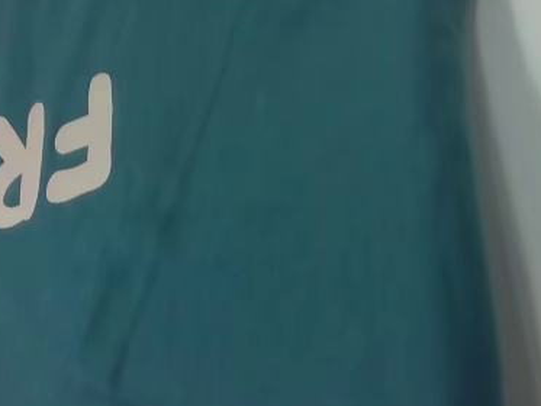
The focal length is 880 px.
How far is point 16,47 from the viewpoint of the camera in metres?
0.373

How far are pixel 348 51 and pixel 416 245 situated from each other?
6.9 cm

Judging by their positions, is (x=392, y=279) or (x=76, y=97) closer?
(x=392, y=279)

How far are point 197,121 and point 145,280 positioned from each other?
5.7 centimetres

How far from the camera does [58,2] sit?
1.195 ft

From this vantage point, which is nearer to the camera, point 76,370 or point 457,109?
point 457,109

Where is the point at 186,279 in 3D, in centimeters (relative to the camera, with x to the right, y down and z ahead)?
(-2.7, 2.5, 28.5)

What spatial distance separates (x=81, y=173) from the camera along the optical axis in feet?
1.075

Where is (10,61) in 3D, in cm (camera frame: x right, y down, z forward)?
(-11.1, -6.1, 37.3)

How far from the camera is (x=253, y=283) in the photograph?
0.269m

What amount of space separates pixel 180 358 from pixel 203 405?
18 mm

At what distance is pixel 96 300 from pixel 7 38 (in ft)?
0.457

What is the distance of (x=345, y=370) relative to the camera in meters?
0.242

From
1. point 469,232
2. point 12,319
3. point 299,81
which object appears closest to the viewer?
point 469,232

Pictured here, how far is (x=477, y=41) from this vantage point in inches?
9.82

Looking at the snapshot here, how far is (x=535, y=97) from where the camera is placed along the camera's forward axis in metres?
0.235

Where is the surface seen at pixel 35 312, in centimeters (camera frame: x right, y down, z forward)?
(-8.6, 4.0, 32.2)

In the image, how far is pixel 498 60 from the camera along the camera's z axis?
0.244 metres

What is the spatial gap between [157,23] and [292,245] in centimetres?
11.2

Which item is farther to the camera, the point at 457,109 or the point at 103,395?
the point at 103,395

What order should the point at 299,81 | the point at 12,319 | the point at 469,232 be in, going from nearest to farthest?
1. the point at 469,232
2. the point at 299,81
3. the point at 12,319

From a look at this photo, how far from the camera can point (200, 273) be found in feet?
0.926

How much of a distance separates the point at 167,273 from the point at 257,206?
0.131 feet
